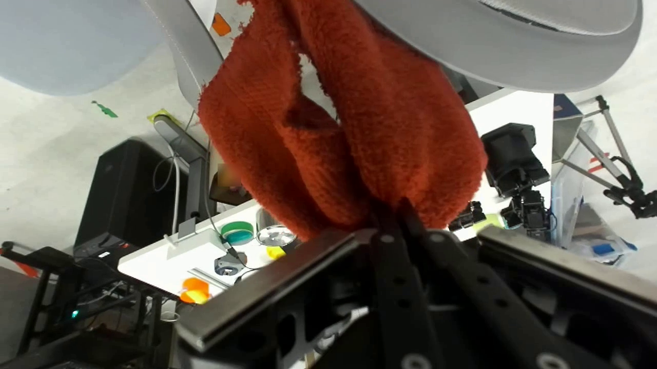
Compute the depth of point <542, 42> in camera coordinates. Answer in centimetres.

27.3

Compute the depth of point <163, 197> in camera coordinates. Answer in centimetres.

144.3

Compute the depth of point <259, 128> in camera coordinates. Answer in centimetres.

17.0

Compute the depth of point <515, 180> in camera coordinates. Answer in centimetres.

78.1

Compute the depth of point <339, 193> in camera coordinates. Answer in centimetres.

15.6

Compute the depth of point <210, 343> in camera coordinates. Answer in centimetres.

8.2

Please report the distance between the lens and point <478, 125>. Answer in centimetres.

77.7

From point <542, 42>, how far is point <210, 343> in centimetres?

29.7

